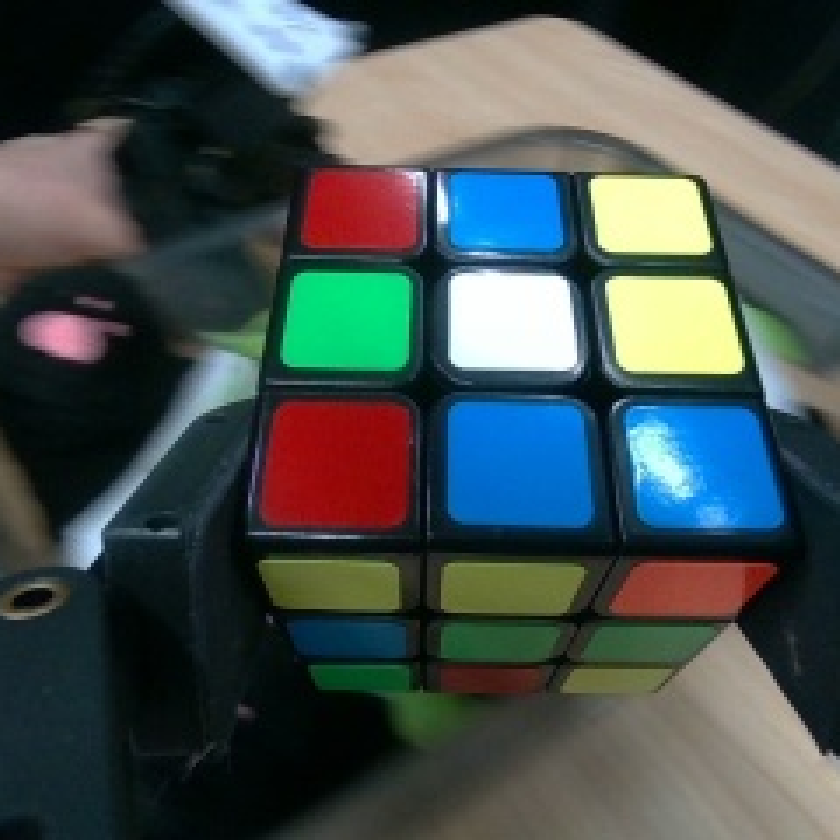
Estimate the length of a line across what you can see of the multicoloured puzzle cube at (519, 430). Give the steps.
True span ≈ 5.8 cm
Edges: (260, 430), (768, 430)
Apparent span = 768 − 260 = 508 px
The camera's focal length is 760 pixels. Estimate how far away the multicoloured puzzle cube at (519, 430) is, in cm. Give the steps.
Depth = focal length × true span ÷ apparent span = 760 × 5.8 ÷ 508 = 8.7 cm
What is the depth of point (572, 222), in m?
0.107
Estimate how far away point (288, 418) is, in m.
0.086
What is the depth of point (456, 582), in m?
0.086
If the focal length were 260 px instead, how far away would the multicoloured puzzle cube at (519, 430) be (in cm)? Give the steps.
Depth = focal length × true span ÷ apparent span = 260 × 5.8 ÷ 508 = 3.0 cm
